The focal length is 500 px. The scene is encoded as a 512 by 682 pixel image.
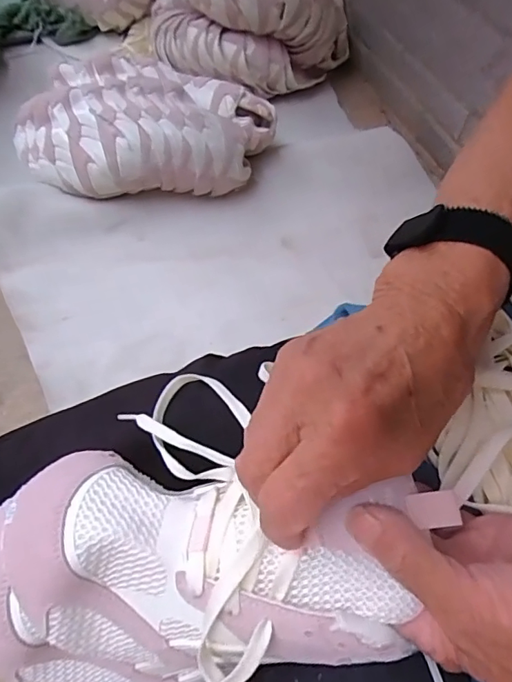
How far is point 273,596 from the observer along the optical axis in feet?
0.736

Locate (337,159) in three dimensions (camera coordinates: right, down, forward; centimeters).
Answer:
(16.1, -35.8, 94.8)

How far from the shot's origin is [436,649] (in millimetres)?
219

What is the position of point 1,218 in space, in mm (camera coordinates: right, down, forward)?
(-415, -203, 818)

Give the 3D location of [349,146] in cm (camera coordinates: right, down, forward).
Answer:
(18.9, -39.4, 97.0)

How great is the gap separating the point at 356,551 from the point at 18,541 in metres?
0.154

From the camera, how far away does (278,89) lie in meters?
1.081

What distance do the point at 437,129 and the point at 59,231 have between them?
0.739 metres

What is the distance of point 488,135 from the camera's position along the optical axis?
0.810 ft

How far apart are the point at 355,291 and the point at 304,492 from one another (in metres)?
0.648

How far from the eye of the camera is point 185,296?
79.3 cm

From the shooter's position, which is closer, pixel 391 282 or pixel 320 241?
pixel 391 282

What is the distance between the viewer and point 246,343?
0.756 metres

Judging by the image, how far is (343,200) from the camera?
0.911m

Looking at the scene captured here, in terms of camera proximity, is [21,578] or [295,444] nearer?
[295,444]

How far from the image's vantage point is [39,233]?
2.710 ft

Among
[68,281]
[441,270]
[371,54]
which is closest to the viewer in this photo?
[441,270]

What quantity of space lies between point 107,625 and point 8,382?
1.749ft

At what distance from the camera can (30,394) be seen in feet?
2.271

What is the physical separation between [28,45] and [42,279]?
82.6 cm

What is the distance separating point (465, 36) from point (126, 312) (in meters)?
0.740

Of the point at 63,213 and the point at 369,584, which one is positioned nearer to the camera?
the point at 369,584

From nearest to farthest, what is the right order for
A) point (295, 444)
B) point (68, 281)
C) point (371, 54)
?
point (295, 444) < point (68, 281) < point (371, 54)
